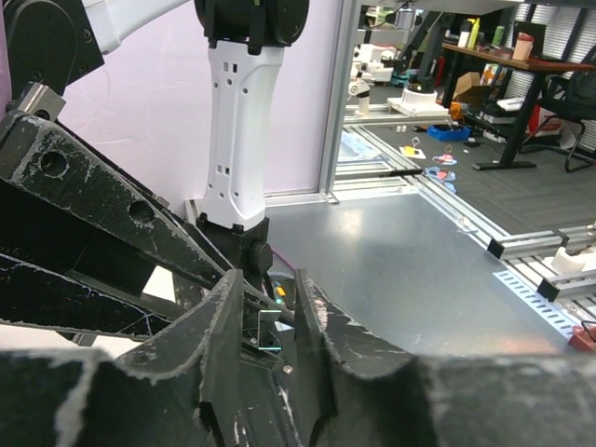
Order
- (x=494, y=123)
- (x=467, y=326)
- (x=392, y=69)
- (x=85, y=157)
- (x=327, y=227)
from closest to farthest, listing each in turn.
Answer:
(x=85, y=157), (x=467, y=326), (x=327, y=227), (x=392, y=69), (x=494, y=123)

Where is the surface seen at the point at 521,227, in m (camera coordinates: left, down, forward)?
(-1.336, 0.025, 2.478)

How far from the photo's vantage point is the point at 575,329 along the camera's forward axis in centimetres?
56.1

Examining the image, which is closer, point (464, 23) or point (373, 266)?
point (373, 266)

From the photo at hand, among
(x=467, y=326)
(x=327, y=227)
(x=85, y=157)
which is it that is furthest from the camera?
(x=327, y=227)

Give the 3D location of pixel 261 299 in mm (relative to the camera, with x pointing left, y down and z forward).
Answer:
(15, 31, 163)

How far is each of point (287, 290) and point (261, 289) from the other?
0.085 m

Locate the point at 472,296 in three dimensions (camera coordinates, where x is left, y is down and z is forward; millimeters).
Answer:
(-264, 111, 625)

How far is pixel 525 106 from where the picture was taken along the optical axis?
324.4cm

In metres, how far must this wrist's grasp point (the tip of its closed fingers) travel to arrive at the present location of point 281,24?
0.288

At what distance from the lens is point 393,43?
957 millimetres

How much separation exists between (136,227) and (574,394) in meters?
0.130

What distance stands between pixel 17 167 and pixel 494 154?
3950mm

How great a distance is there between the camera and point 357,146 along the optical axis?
112.8cm

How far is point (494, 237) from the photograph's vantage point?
758mm

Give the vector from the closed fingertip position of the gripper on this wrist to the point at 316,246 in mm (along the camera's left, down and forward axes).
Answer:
(-41, 20, 553)

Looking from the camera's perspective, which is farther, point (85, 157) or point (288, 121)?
point (288, 121)

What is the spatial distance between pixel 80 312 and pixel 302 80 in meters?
0.685

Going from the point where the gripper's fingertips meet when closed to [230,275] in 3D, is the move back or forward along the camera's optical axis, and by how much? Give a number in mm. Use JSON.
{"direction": "back", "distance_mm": 18}

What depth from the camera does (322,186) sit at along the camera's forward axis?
0.867 meters

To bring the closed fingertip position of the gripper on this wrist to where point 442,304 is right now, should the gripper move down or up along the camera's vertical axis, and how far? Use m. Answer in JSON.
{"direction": "down", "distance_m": 0.099}

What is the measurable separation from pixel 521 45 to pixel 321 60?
2.718 metres

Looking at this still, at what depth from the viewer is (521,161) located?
3443 mm

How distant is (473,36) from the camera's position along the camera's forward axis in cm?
328.5

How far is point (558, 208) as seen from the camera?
274.6 cm

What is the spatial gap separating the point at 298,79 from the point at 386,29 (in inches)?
12.37

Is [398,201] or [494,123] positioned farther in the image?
[494,123]
